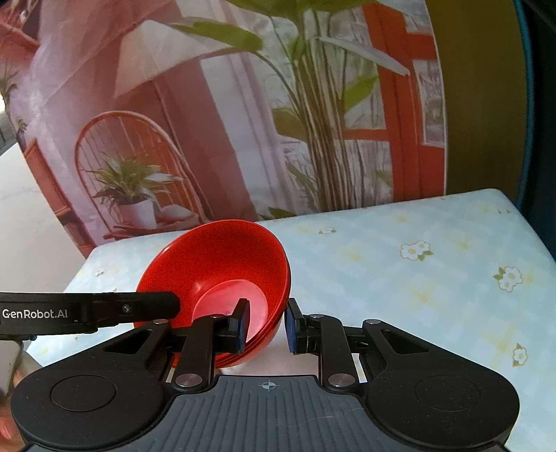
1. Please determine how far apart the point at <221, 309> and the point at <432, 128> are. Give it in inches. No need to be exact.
17 inches
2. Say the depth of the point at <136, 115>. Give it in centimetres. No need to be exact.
46 centimetres
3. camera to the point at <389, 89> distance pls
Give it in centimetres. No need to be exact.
32 centimetres
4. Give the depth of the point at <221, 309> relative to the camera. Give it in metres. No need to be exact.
0.19 metres
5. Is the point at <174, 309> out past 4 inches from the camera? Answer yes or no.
yes
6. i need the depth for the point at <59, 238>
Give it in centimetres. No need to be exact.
92 centimetres
